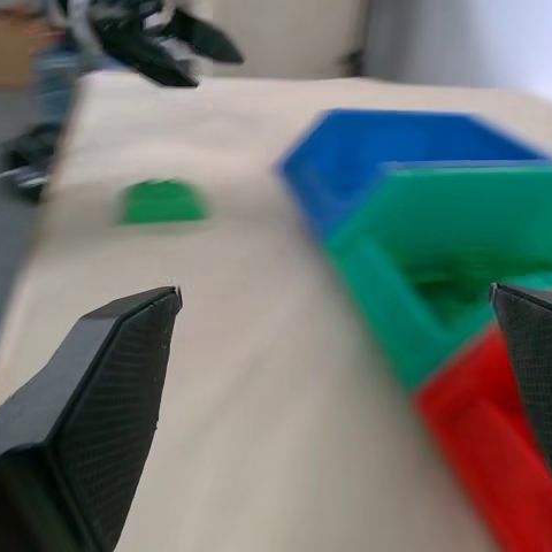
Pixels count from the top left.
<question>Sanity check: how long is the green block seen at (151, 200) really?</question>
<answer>around 5.4 centimetres</answer>
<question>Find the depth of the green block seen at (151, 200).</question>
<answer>around 32.4 centimetres</answer>
